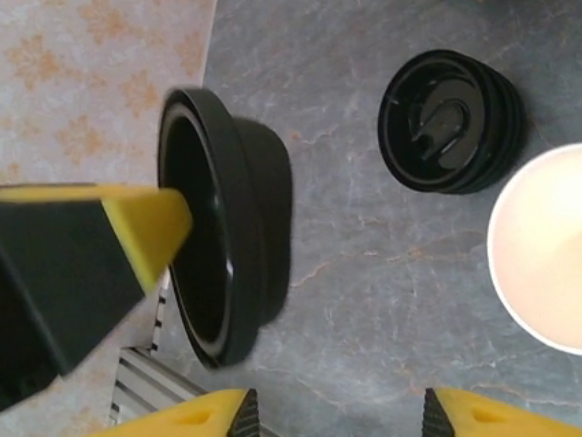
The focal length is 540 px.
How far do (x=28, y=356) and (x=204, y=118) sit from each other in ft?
0.308

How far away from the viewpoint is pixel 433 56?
1.080ft

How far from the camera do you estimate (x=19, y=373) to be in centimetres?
17.4

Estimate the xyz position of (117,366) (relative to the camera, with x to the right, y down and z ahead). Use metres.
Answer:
(-0.221, 0.189, 0.709)

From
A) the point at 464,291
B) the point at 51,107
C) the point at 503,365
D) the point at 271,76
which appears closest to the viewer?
the point at 503,365

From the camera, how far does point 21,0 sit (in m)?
0.579

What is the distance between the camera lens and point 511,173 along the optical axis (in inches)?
13.72

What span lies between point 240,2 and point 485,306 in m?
0.433

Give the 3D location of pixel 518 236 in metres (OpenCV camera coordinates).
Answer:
(0.109, 0.009, 0.249)

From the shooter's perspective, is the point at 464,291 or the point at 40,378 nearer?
the point at 40,378

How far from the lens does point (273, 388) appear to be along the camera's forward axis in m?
0.499

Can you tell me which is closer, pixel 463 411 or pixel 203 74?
pixel 463 411

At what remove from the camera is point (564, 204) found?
0.870 ft

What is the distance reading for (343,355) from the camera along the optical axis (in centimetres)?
44.3

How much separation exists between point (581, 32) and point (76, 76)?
52.5 centimetres

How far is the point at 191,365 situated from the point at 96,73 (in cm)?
35.2

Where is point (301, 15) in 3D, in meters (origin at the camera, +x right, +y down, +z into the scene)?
(0.011, -0.199, 0.522)

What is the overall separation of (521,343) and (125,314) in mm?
260

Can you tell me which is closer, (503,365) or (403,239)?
(503,365)

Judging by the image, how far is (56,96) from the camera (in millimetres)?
615

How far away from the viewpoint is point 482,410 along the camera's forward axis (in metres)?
0.078

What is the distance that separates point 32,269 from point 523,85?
317 millimetres

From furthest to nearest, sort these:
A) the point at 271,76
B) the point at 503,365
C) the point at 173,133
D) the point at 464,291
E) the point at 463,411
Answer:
the point at 271,76, the point at 464,291, the point at 503,365, the point at 173,133, the point at 463,411
